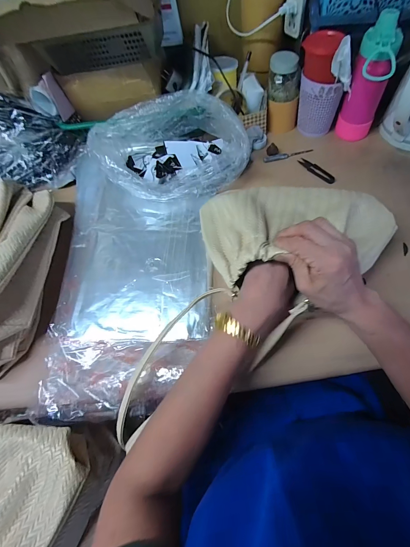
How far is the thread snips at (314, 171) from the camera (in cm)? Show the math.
Opposite edges: (298, 159), (334, 182)
True span across the view ~ 9.4 cm
Apparent span = sqrt((334 - 298)**2 + (182 - 159)**2) = 43 px
Focal length ~ 250 px
Distance = focal length * true span / apparent span = 250 * 9.4 / 43 = 54.7 cm
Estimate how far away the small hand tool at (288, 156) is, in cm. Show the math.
Opposite edges: (263, 160), (312, 150)
True span across the view ~ 11.6 cm
Apparent span = sqrt((312 - 263)**2 + (160 - 150)**2) = 50 px
Distance = focal length * true span / apparent span = 250 * 11.6 / 50 = 58.0 cm
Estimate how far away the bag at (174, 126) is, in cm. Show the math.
Opposite edges: (83, 157), (247, 133)
True span across the view ~ 33.6 cm
Apparent span = sqrt((247 - 83)**2 + (157 - 133)**2) = 166 px
Distance = focal length * true span / apparent span = 250 * 33.6 / 166 = 50.6 cm
